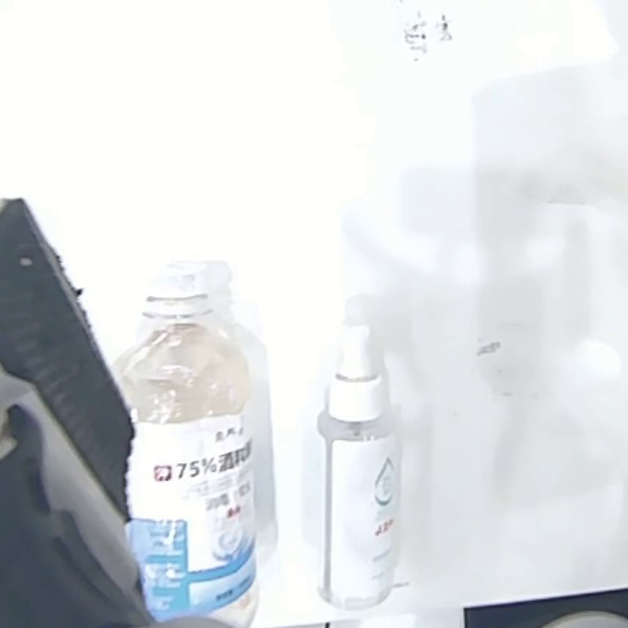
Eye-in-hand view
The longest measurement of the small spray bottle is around 154 millimeters.
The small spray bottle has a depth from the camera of 333 millimeters.
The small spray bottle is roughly 38 millimeters across.
